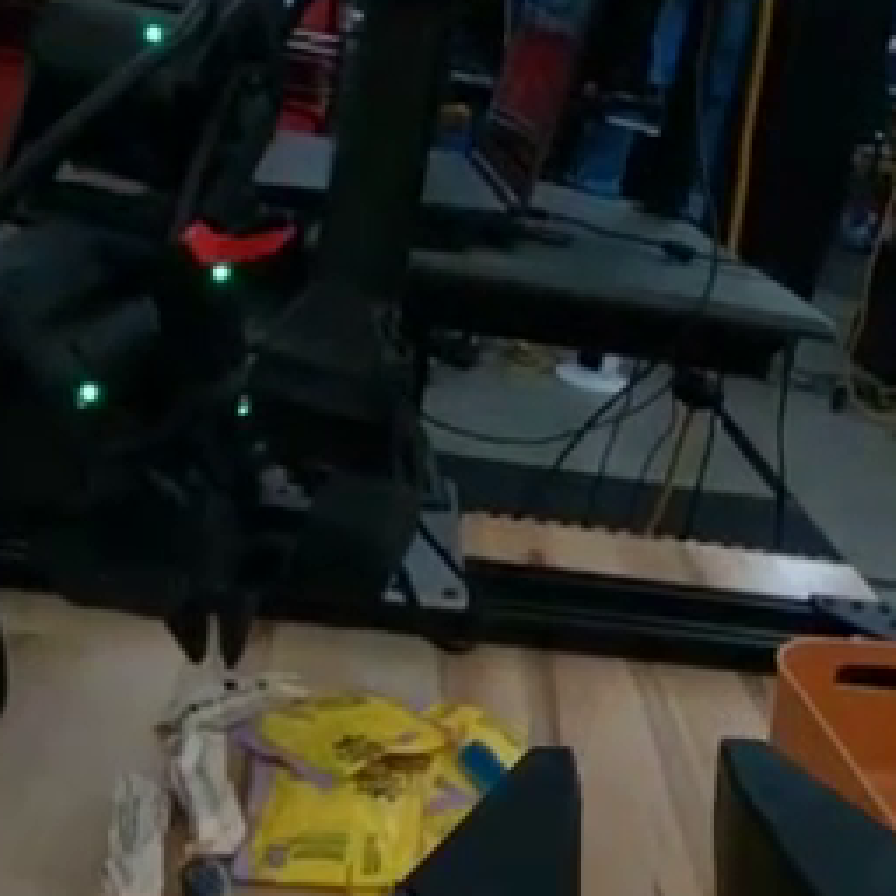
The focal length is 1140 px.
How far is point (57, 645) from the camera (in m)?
0.59
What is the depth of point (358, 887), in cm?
46.1
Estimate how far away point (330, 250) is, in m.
0.58
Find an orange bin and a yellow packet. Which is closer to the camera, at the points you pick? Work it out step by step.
Orange bin: at (894, 712), depth ~ 60.0 cm
Yellow packet: at (348, 729), depth ~ 53.9 cm
Compare the depths: 53.9 < 60.0
Closer: yellow packet
